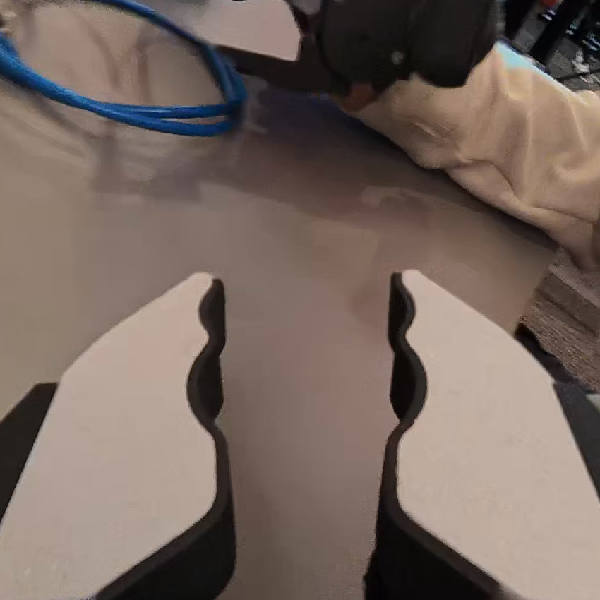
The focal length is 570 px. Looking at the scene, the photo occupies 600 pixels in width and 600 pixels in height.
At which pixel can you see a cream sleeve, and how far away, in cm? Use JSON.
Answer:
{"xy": [589, 157], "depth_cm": 37.6}

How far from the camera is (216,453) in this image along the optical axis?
79 millimetres

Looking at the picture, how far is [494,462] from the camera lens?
7.6 centimetres

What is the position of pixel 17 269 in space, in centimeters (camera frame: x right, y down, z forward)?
(-11.3, -1.2, 23.3)

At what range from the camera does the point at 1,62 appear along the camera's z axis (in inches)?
11.57

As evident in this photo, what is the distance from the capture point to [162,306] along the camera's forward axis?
0.112m

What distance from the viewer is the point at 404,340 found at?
0.329ft

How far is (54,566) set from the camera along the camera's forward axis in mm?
65

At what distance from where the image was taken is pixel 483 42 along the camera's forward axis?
0.719 feet

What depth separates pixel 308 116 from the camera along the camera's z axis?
0.400 metres
